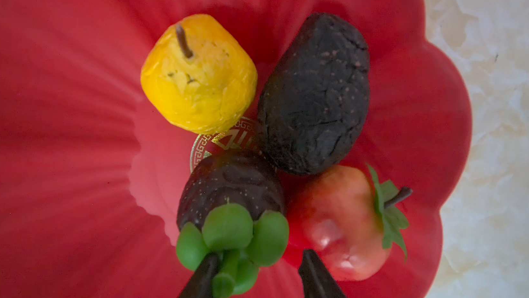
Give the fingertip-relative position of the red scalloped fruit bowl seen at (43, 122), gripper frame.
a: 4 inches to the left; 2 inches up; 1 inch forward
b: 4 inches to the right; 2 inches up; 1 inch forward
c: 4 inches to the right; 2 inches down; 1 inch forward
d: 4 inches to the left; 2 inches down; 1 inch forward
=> a
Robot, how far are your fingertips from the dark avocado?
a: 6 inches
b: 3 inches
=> b
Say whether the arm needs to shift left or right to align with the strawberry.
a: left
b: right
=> b
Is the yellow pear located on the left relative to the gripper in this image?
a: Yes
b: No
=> a
